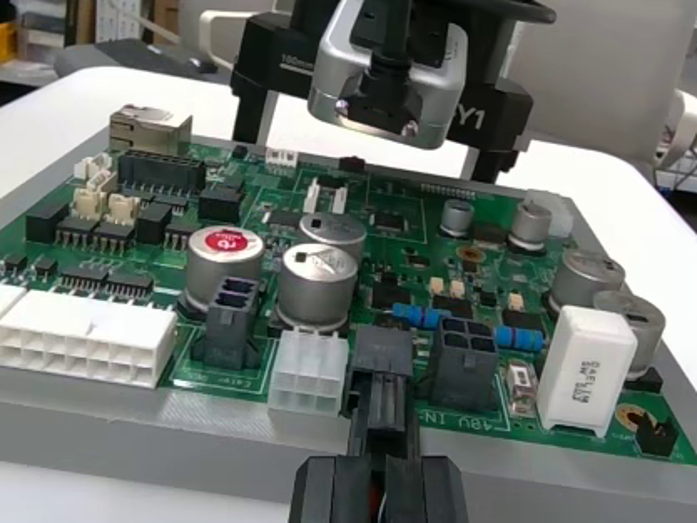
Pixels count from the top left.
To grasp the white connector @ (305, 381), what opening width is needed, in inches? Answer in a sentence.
A grasp on the white connector @ (305, 381) requires a jaw opening of about 0.6 inches.
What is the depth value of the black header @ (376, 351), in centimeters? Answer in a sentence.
In this image, the depth of the black header @ (376, 351) is roughly 13.5 centimeters.
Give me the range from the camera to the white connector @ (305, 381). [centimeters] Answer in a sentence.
The camera is separated from the white connector @ (305, 381) by 12.9 centimeters.
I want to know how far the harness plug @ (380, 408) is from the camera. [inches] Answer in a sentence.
The distance between the lens and the harness plug @ (380, 408) is 4.8 inches.
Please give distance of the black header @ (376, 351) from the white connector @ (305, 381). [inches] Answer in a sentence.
The straight-line distance between the black header @ (376, 351) and the white connector @ (305, 381) is 0.6 inches.
